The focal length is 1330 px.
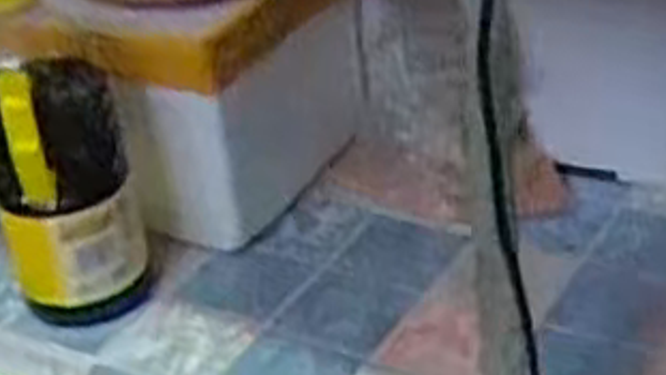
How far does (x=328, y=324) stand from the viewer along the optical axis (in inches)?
41.62

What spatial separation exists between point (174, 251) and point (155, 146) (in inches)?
3.60

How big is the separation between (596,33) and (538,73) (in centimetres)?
11.4

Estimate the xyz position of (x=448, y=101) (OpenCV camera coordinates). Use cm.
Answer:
(10.0, -7.4, 115.2)

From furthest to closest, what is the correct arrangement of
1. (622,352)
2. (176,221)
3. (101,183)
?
(176,221) > (101,183) > (622,352)

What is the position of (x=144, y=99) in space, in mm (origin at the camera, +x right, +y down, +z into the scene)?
(-156, -73, 1137)

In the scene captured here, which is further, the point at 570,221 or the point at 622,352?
the point at 570,221

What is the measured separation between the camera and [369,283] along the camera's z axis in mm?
1083

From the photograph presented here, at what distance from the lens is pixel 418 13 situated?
1132mm

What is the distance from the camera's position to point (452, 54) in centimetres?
112.7

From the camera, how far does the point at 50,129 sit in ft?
3.405

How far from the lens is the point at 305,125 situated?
1.145m

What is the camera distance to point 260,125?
1137 mm

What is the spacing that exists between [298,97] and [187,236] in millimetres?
172

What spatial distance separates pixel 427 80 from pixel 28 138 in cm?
34.3

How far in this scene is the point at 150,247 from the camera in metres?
1.148

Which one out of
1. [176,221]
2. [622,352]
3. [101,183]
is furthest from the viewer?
[176,221]

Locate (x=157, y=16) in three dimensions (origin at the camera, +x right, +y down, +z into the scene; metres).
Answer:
(-0.138, -0.135, 1.079)

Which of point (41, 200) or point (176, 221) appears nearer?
point (41, 200)

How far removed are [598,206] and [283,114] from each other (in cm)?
28.7

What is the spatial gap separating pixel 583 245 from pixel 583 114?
0.177m

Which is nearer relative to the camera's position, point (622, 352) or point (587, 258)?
point (622, 352)

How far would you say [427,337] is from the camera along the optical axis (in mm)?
1046
